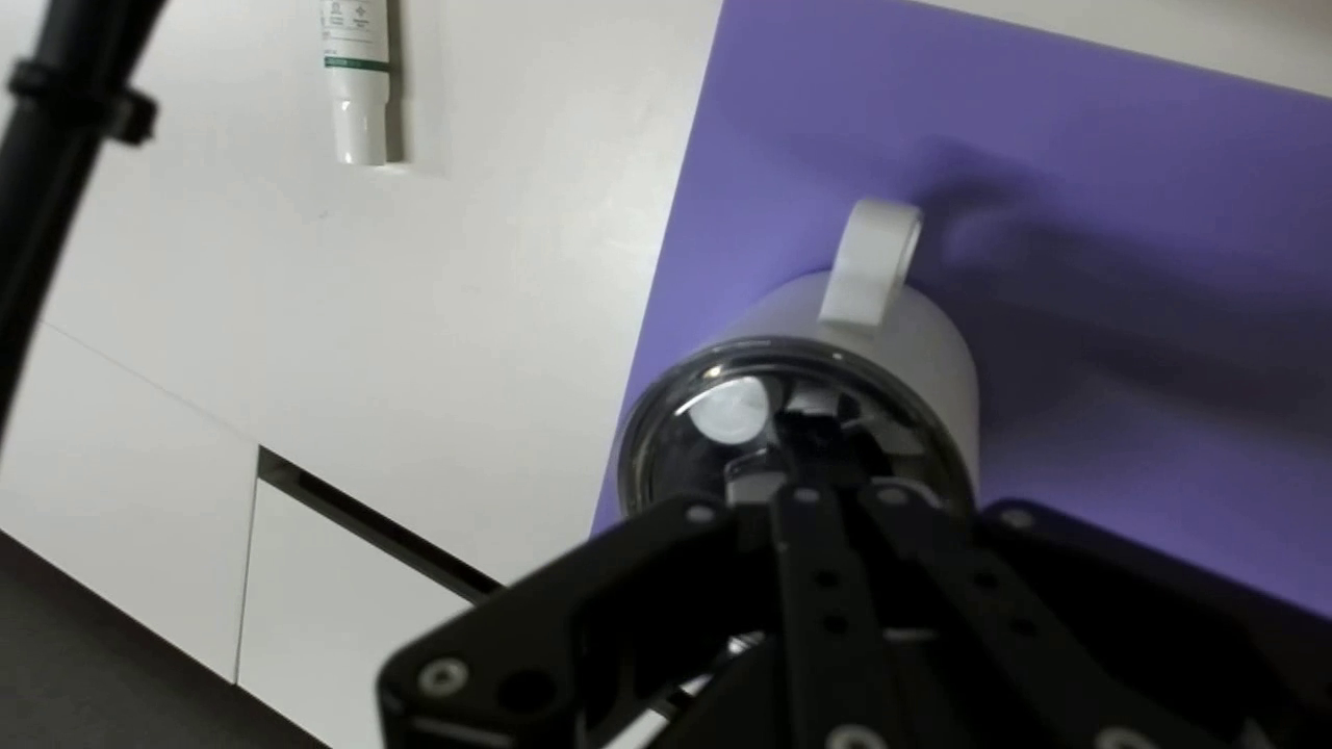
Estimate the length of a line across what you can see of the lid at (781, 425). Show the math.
Real size ≈ 7.5 cm
Edge pixels: (626, 427), (941, 424)
Apparent size = √((941 − 626)² + (427 − 424)²) = 315 px
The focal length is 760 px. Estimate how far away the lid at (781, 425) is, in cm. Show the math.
Distance = focal length × real size ÷ apparent size = 760 × 7.5 ÷ 315 = 18.1 cm
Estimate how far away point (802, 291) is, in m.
0.225
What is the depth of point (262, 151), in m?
0.337
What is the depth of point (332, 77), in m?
0.289
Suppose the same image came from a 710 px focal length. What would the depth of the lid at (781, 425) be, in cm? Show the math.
Distance = focal length × real size ÷ apparent size = 710 × 7.5 ÷ 315 = 16.9 cm
